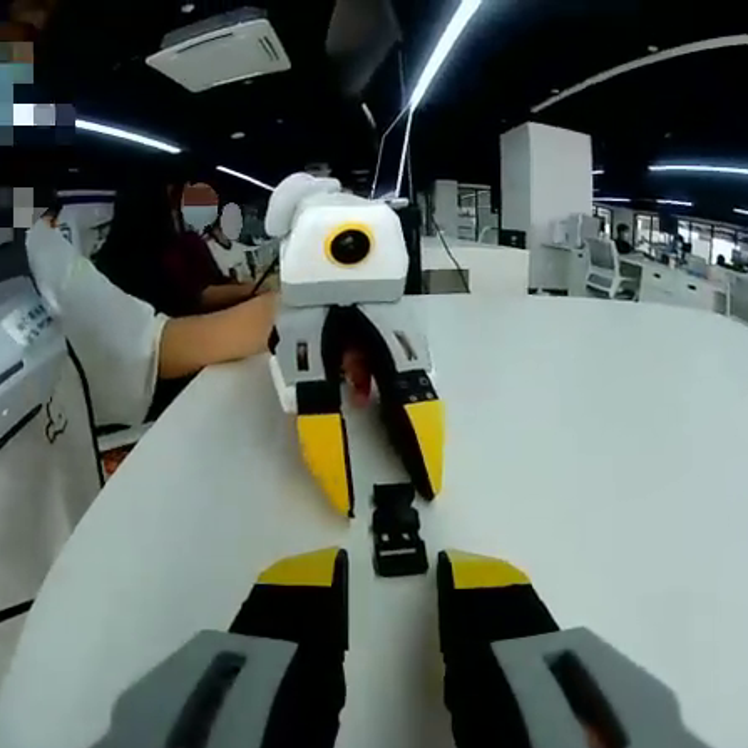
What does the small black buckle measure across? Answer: 0.019 metres
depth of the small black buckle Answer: 0.131 metres
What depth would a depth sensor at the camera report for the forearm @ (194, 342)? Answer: 0.333 metres
